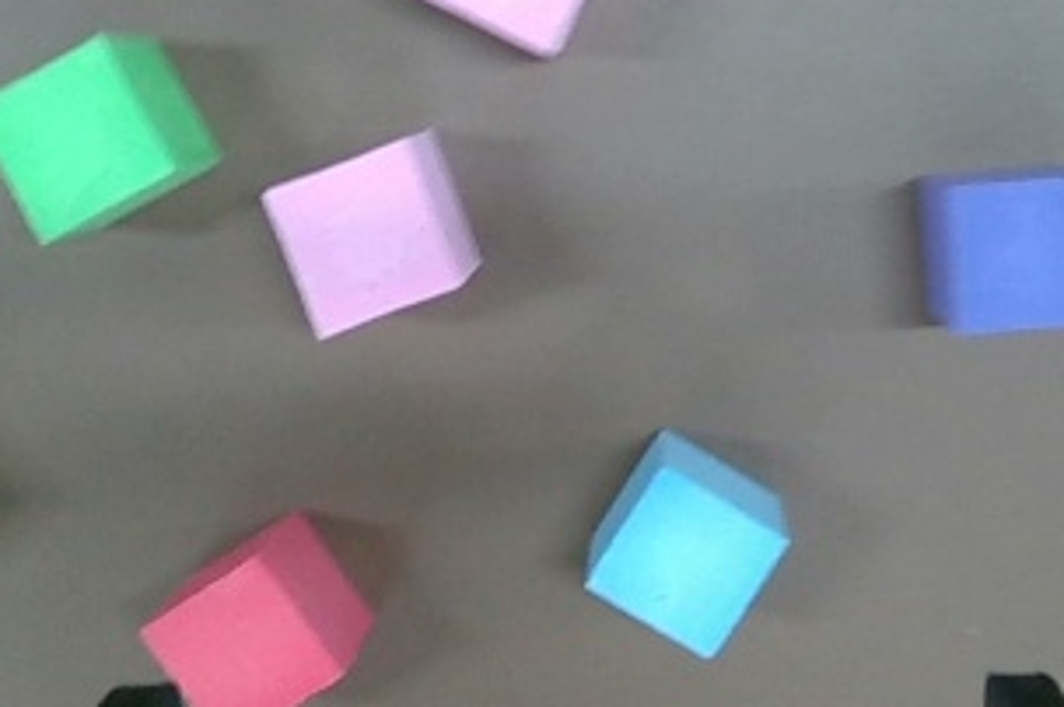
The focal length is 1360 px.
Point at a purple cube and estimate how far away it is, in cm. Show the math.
Location: (1013, 250)
Opposite edges: (1008, 177), (1018, 331)
Apparent size = √((1018 − 1008)² + (331 − 177)²) = 154 px
Real size ≈ 6.0 cm
Depth = focal length × real size ÷ apparent size = 1360 × 6.0 ÷ 154 = 53.0 cm
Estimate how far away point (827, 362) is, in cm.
59.5
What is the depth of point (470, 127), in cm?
58.5
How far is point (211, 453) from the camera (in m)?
0.598
